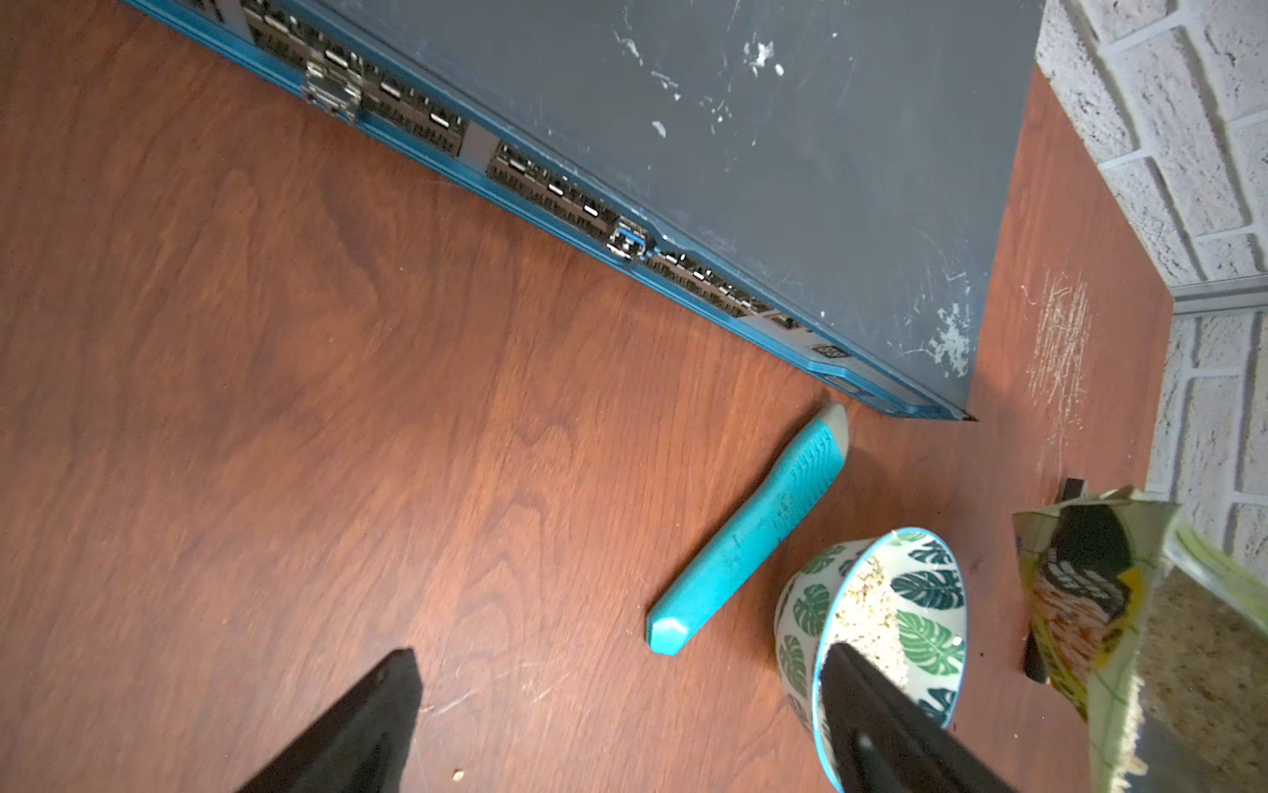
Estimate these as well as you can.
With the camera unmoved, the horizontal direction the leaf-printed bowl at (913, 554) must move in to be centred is left.
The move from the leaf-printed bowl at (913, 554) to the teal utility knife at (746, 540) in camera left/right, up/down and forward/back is 94 millimetres to the left, 12 millimetres up and 17 millimetres back.
